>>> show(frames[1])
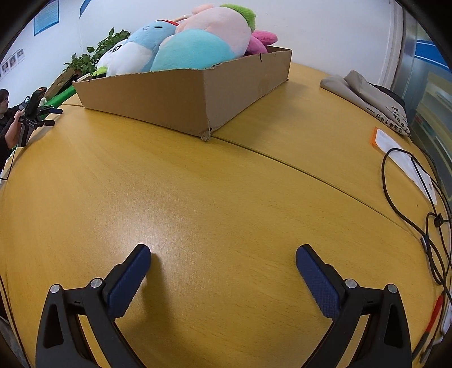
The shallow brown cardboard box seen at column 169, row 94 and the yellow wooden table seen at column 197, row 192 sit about 11.1 cm from each other.
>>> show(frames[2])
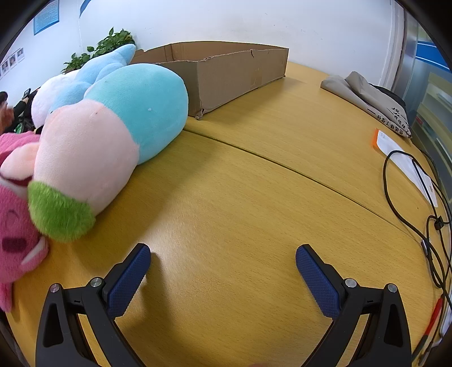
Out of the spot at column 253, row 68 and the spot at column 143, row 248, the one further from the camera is the spot at column 253, row 68.
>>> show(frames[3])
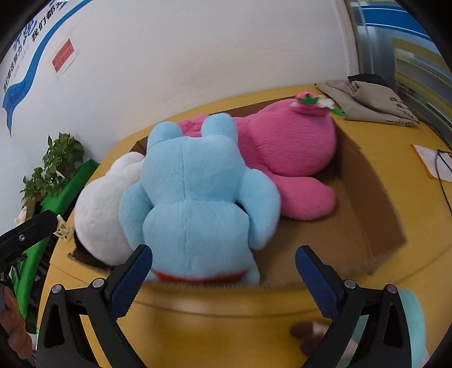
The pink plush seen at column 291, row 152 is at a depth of 20.5 cm.
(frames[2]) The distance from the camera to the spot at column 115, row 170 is 10.5 cm.
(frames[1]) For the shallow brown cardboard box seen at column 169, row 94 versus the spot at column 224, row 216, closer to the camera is the spot at column 224, row 216.
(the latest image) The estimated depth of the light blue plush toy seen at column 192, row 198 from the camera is 15.4 cm.
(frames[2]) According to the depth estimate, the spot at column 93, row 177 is 8.8 cm from the camera.
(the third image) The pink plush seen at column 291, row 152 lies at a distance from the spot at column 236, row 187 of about 9.3 cm.
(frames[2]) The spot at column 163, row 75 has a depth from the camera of 11.5 cm.
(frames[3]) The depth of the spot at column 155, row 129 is 20.1 cm.
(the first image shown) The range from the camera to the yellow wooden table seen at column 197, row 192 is 14.2 cm.
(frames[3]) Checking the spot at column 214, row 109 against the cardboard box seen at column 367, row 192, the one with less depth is the cardboard box seen at column 367, row 192.
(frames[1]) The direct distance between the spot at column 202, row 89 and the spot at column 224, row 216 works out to 11.2 cm.
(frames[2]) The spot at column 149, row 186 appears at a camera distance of 14.6 cm.
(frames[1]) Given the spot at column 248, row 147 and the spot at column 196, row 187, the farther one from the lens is the spot at column 248, row 147.
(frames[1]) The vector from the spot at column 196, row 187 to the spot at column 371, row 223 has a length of 17.0 cm.
